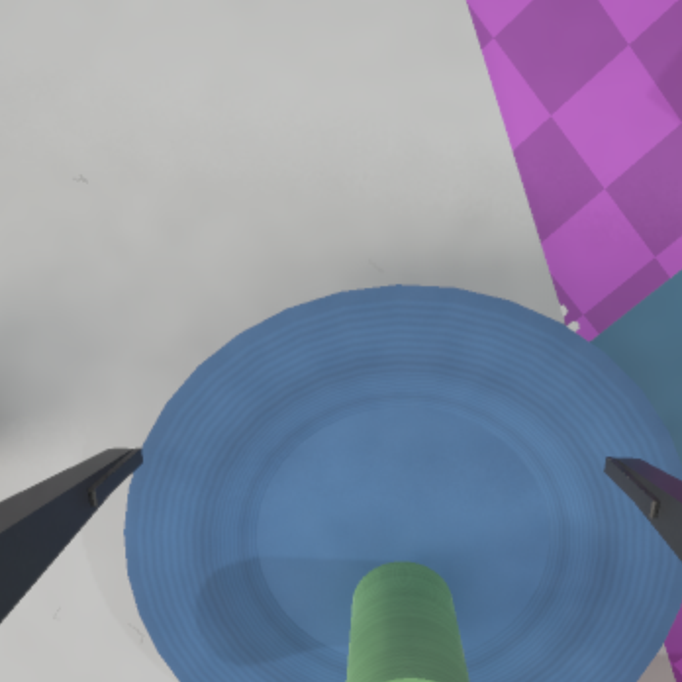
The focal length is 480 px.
Q1. the depth at the plate at (406, 475)?
A1. Around 13.6 cm.

Q2. What's the distance to the cylinder at (406, 679) from the camera position?
A2. 10.0 cm, roughly.

Q3. Give me the depth of the spot at pixel (36, 87).
A3. Somewhere near 13.0 cm.

Q4. How far away does the spot at pixel (304, 314) sit from the point where this was shot?
A4. 11.8 cm, roughly.

